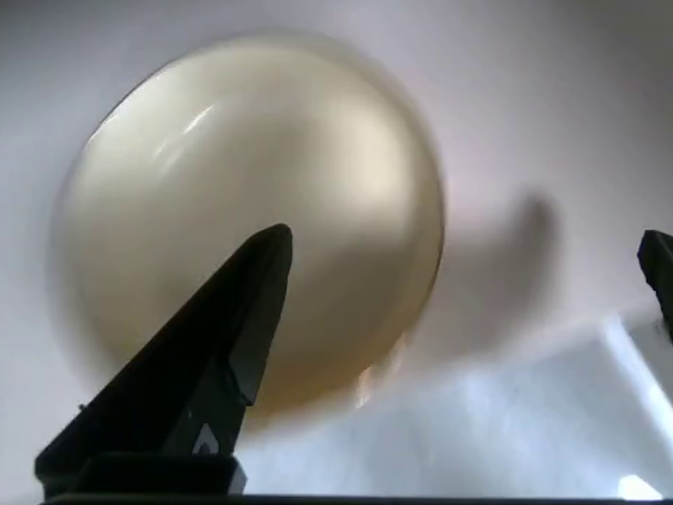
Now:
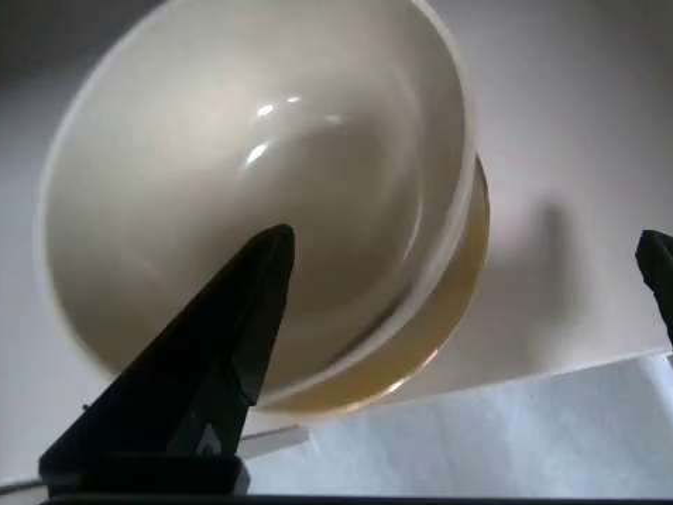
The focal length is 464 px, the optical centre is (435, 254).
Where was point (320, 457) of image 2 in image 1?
[285, 470]
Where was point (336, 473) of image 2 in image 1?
[303, 484]
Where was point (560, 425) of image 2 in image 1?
[527, 410]
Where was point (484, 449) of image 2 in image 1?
[454, 442]
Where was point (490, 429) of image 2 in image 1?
[458, 422]
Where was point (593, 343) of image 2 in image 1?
[571, 335]
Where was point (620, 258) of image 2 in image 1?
[592, 245]
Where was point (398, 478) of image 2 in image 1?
[368, 482]
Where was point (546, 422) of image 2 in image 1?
[513, 409]
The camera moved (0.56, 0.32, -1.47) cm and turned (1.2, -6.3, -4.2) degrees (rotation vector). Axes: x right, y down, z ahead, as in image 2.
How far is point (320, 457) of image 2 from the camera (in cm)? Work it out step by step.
Same point in image 1: (285, 470)
Lens distortion: small
With the camera's turn undone = (285, 470) rotated by (-1.2, 6.3, 4.2) degrees = (323, 466)
Parallax in y = 466 - 457 = 9 px, too small to triangulate
Depth ≈ 56.3 cm
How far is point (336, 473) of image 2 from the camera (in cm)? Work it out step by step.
Same point in image 1: (303, 484)
Lens distortion: small
With the camera's turn undone = (303, 484) rotated by (-1.2, 6.3, 4.2) degrees = (339, 482)
Parallax in y = 482 - 473 = 9 px, too small to triangulate
Depth ≈ 55.4 cm
